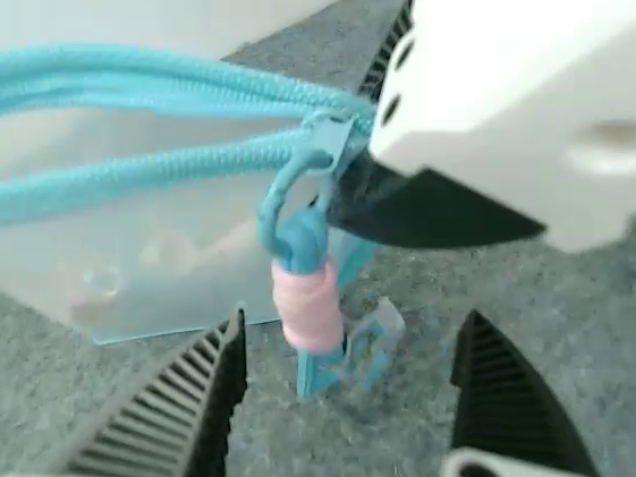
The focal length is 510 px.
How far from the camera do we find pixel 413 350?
254 mm

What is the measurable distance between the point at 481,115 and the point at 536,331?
0.221 meters

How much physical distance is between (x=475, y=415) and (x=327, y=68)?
322mm

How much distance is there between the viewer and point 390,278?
0.908ft

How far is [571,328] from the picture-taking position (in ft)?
0.812

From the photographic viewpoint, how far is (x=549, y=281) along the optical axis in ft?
0.856

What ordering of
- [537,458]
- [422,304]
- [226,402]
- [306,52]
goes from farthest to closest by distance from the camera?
[306,52], [422,304], [226,402], [537,458]

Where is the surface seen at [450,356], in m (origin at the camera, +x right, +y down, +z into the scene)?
(0.064, 0.057, 0.250)

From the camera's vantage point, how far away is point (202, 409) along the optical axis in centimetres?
9.1

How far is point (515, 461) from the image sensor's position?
7.8 cm

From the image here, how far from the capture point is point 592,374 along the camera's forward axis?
235 mm

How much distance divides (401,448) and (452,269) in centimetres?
9.4

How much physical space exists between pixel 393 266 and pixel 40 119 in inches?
12.59

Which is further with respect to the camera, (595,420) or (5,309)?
(5,309)

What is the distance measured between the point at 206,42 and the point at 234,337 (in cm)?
36.0

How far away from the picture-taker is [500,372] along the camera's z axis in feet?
0.332

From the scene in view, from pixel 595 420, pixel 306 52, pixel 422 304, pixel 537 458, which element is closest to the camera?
pixel 537 458

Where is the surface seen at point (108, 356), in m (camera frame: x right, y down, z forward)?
(-0.118, 0.066, 0.284)

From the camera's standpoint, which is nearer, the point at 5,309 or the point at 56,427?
the point at 56,427

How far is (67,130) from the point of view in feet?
1.310

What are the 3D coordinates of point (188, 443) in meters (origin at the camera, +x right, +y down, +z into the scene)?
(-0.021, 0.034, 0.083)

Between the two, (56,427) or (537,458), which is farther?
(56,427)

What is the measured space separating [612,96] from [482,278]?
0.230 meters
